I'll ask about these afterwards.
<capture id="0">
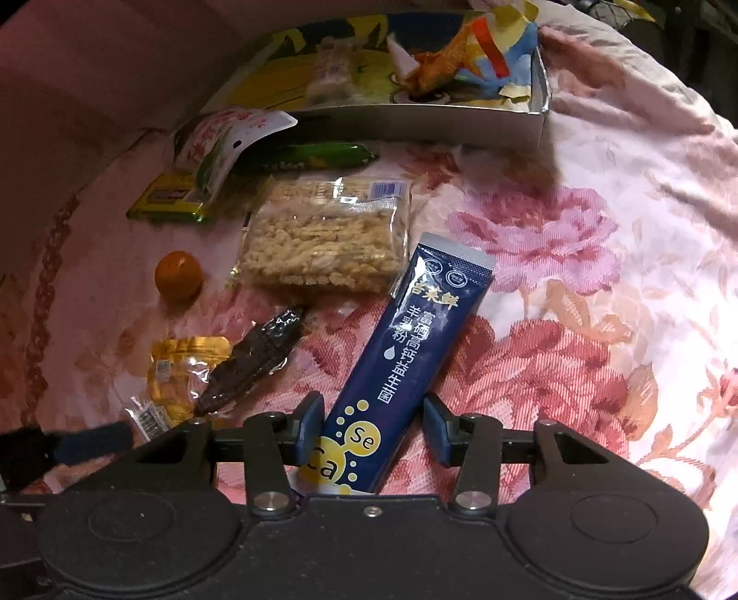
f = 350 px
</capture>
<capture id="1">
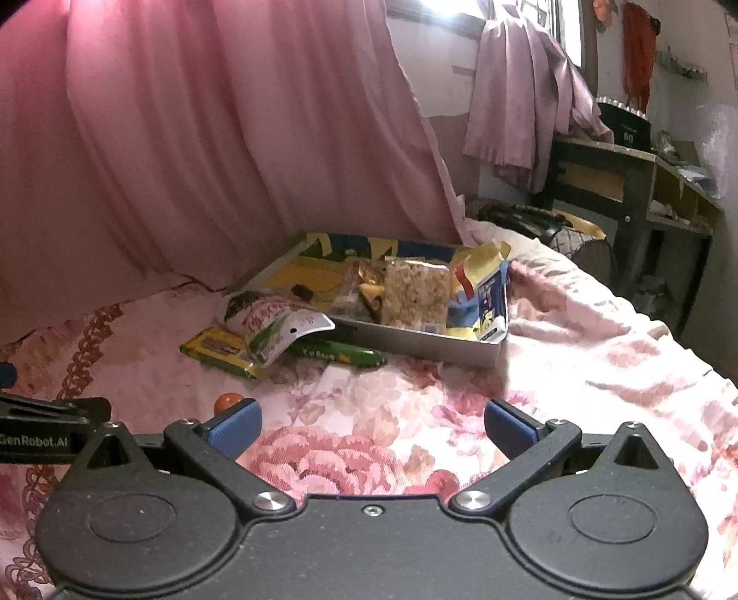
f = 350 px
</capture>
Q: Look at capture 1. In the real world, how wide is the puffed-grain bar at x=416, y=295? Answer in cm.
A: To fit around the puffed-grain bar at x=416, y=295, the fingers should spread 7 cm.
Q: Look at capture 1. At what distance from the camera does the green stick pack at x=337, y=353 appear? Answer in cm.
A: The green stick pack at x=337, y=353 appears at a camera distance of 35 cm.
